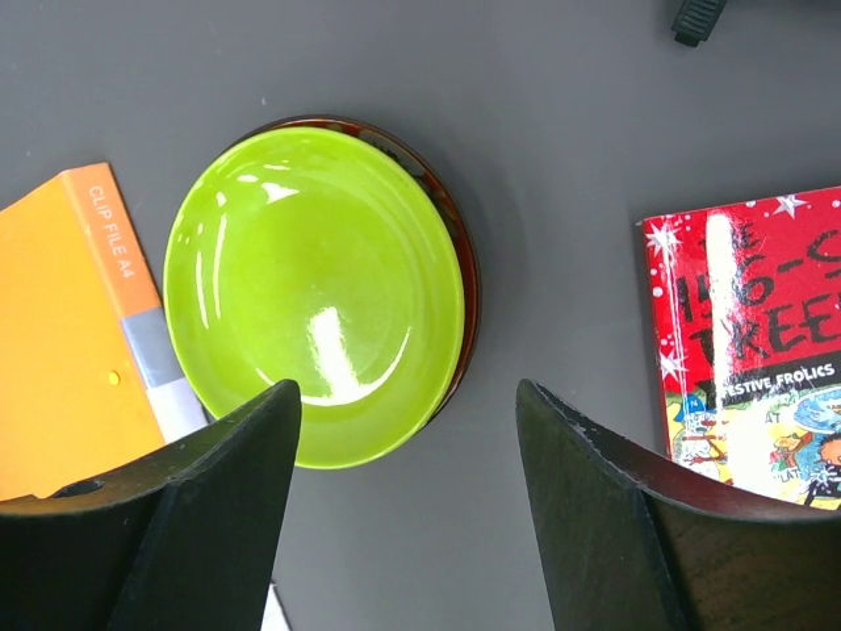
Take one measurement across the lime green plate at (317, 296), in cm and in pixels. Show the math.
Real span: about 15.3 cm
Edge pixels: (181, 204), (465, 372)
Span in the image = sqrt((465 - 181)^2 + (372 - 204)^2) = 330 px
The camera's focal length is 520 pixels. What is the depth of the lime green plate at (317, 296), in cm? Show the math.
Depth = focal length * real span / span in the image = 520 * 15.3 / 330 = 24.1 cm
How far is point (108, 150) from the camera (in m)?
0.28
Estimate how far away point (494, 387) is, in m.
0.24
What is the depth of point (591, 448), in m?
0.09
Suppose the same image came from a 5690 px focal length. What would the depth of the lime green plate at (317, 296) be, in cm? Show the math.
Depth = focal length * real span / span in the image = 5690 * 15.3 / 330 = 263.8 cm
